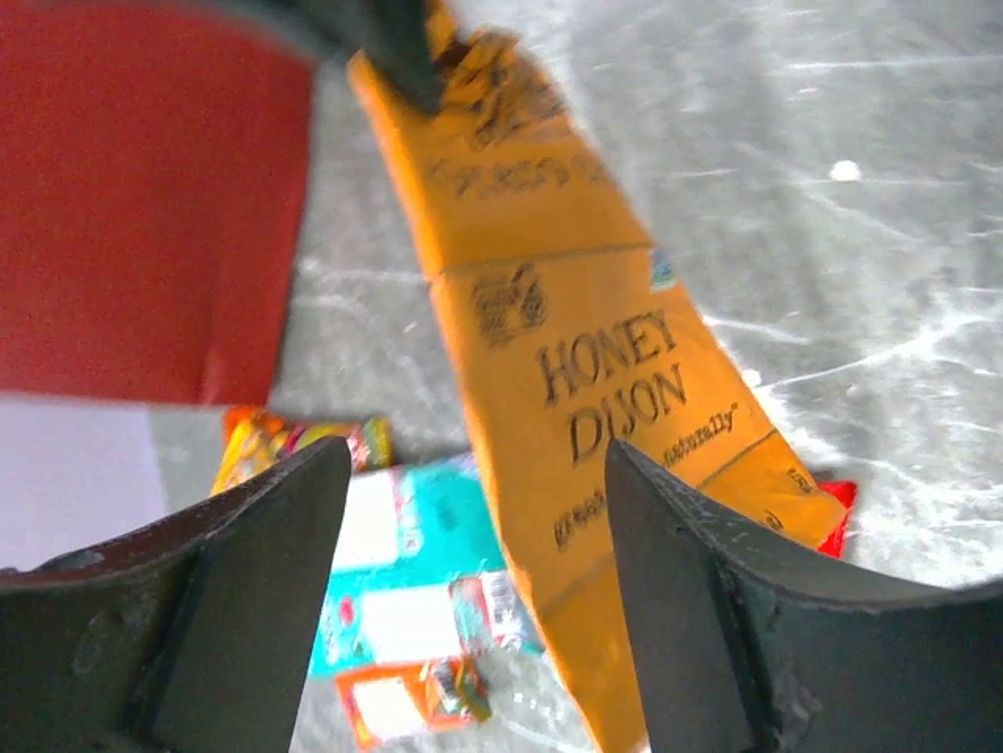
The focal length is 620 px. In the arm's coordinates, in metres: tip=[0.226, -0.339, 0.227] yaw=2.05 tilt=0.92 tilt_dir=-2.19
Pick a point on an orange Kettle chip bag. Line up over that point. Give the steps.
Orange Kettle chip bag: at (580, 345)
Where the gripper would land: (561, 438)
Gap right in the picture: about -0.004 m
Gap up in the picture: about 0.026 m
Picture right, in the arm's axes = (cos(yaw), sin(yaw)) = (cos(2.05), sin(2.05)) = (-0.461, 0.887)
Picture up, in the arm's axes = (-sin(yaw), cos(yaw)) = (-0.887, -0.461)
Move = gap right * picture right + gap up * picture up = -0.004 * (-0.461, 0.887) + 0.026 * (-0.887, -0.461) = (-0.021, -0.016) m
Goal = tip + move = (0.226, -0.339) + (-0.021, -0.016) = (0.205, -0.355) m
Distance to move = sqrt((-0.021)^2 + (-0.016)^2) = 0.026 m
Lined up before the move (within 0.02 m)? 0.026 >= 0.02, so no
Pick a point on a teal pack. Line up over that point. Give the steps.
Teal pack: at (419, 587)
Where the gripper would land: (561, 438)
Gap right in the picture: about -0.164 m
Gap up in the picture: about -0.129 m
Picture right, in the arm's axes = (cos(yaw), sin(yaw)) = (cos(2.05), sin(2.05)) = (-0.461, 0.887)
Picture up, in the arm's axes = (-sin(yaw), cos(yaw)) = (-0.887, -0.461)
Move = gap right * picture right + gap up * picture up = -0.164 * (-0.461, 0.887) + (-0.129) * (-0.887, -0.461) = (0.190, -0.086) m
Goal = tip + move = (0.226, -0.339) + (0.190, -0.086) = (0.416, -0.425) m
Distance to move = sqrt(0.190^2 + (-0.086)^2) = 0.209 m
Lined up before the move (within 0.02 m)? 0.209 >= 0.02, so no
